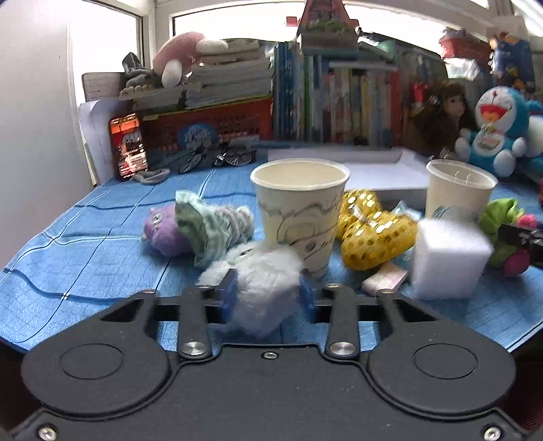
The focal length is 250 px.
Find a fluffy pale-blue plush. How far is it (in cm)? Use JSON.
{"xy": [261, 277], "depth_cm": 13.9}
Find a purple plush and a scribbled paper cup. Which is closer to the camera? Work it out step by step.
Purple plush: pixel (163, 233), depth ≈ 23.8 cm
Scribbled paper cup: pixel (300, 210), depth ≈ 17.4 cm
Depths: 17.4 < 23.8
Answer: scribbled paper cup
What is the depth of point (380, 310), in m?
0.086
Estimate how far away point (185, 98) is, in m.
0.553
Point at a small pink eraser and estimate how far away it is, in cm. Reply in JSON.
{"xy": [383, 277], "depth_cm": 18.7}
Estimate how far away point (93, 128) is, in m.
0.446
